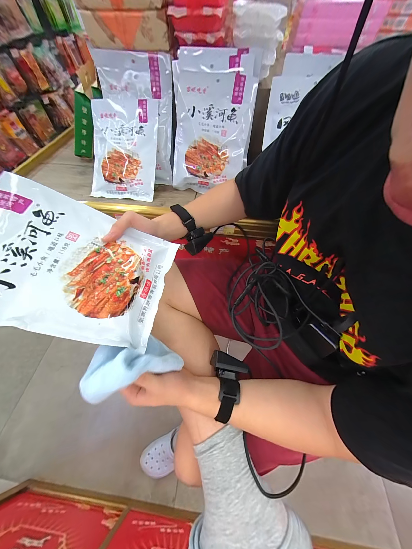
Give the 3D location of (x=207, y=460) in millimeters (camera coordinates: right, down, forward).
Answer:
(2, 315, 306)

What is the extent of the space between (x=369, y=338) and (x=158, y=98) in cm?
72.1

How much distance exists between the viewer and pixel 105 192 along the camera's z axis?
0.554m

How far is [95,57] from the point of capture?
1.534 ft

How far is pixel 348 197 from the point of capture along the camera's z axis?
0.202m

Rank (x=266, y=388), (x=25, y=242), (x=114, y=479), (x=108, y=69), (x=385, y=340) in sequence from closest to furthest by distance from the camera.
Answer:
(x=385, y=340) < (x=25, y=242) < (x=266, y=388) < (x=108, y=69) < (x=114, y=479)

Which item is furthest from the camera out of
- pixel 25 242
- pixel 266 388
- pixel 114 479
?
pixel 114 479

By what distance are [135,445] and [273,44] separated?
1416mm

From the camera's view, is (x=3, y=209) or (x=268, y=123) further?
(x=268, y=123)

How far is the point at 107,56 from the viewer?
45.0 centimetres

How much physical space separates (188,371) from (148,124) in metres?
0.663

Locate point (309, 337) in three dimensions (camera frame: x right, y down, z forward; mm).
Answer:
(190, 114, 329)

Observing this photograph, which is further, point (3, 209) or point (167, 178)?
point (167, 178)

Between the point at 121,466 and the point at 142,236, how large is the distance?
3.201 feet

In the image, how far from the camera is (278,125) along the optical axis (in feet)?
1.616

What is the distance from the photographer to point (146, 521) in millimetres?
592

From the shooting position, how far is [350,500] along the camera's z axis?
0.715 m

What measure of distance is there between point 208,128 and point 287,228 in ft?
1.262

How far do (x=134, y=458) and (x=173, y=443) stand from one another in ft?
0.747

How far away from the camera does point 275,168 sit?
306 mm

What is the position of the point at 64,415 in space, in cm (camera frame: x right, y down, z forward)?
(-63.8, 63.5, 81.0)

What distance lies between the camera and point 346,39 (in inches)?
23.56

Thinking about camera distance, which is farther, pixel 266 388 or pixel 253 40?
pixel 253 40
